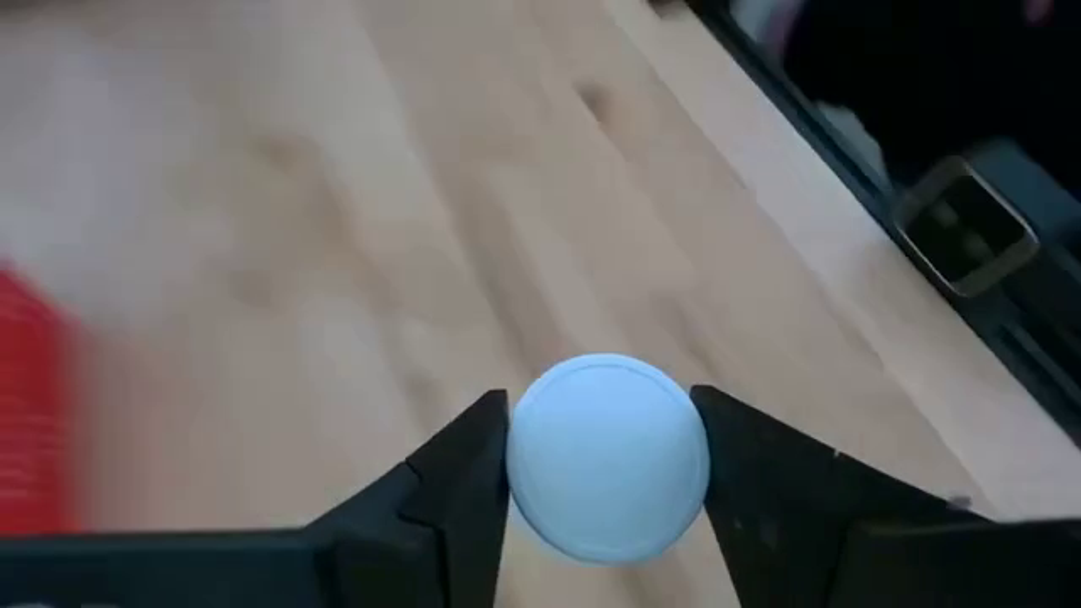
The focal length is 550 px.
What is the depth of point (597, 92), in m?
0.28
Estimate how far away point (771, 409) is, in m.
0.21
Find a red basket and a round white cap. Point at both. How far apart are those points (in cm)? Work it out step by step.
Red basket: at (36, 490), depth ≈ 19.8 cm
Round white cap: at (605, 439), depth ≈ 9.3 cm
Difference in the image plane ≈ 20.1 cm
Depth difference = 19.8 - 9.3 = 10.5 cm
Total distance = √(difference in the image plane² + depth difference²) = √(20.1² + 10.5²) = 22.7 cm
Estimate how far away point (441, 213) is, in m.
0.26
